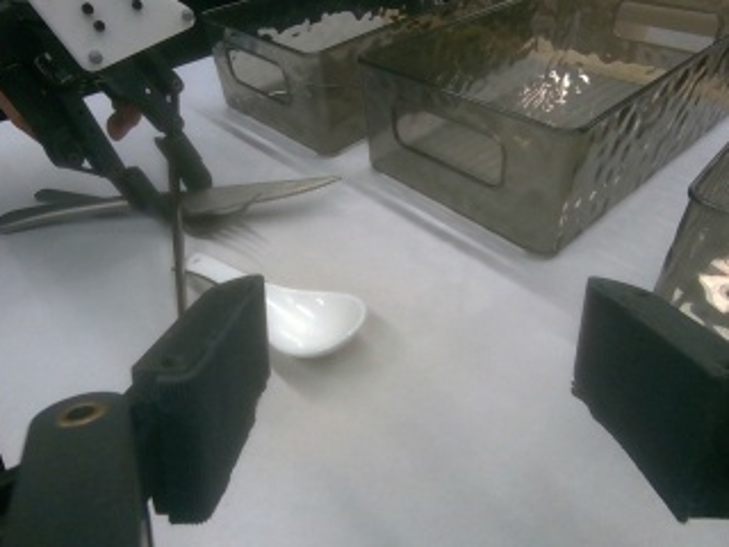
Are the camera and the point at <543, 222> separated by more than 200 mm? yep
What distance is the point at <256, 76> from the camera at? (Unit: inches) roughly 15 in
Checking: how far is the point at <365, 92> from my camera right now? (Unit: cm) roughly 31 cm
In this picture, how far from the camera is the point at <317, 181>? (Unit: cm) roughly 32 cm
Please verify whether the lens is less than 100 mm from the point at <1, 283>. nope
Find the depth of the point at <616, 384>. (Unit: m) roughly 0.09 m
